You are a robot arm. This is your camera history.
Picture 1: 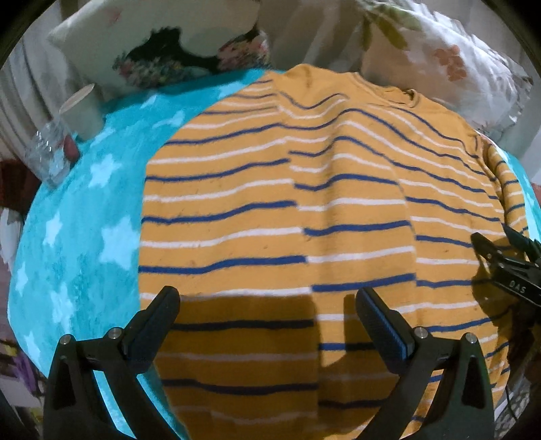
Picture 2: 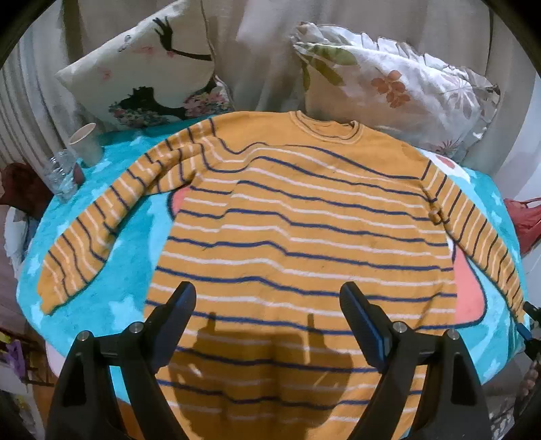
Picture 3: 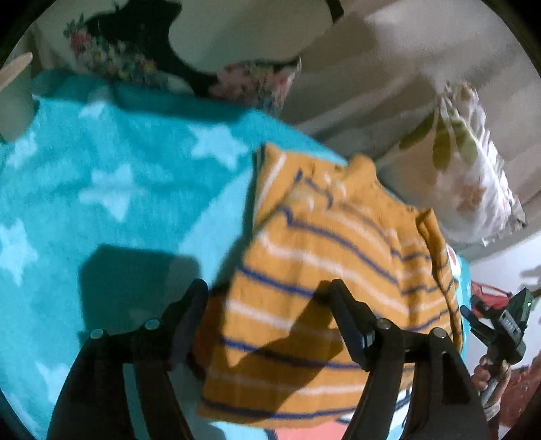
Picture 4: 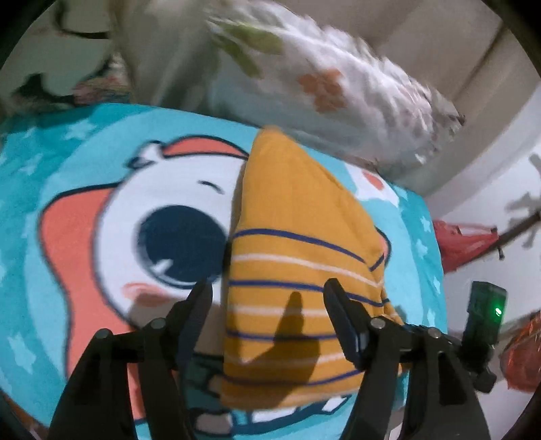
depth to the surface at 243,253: 15.7 centimetres.
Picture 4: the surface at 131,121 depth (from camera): 24.1 centimetres.
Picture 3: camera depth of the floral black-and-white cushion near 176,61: 12.0 centimetres.
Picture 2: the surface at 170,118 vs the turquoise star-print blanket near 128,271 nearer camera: The turquoise star-print blanket near 128,271.
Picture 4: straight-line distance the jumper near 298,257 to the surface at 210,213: 12.2 centimetres.
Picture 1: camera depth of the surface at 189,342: 11.3 centimetres.
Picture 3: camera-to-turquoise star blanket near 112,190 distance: 12.2 centimetres.
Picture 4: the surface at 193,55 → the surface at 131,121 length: 14.3 centimetres.
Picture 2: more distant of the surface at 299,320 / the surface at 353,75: The surface at 353,75.
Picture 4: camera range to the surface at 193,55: 23.1 centimetres.
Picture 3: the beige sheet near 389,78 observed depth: 16.9 centimetres.
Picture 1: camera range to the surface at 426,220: 15.3 centimetres.
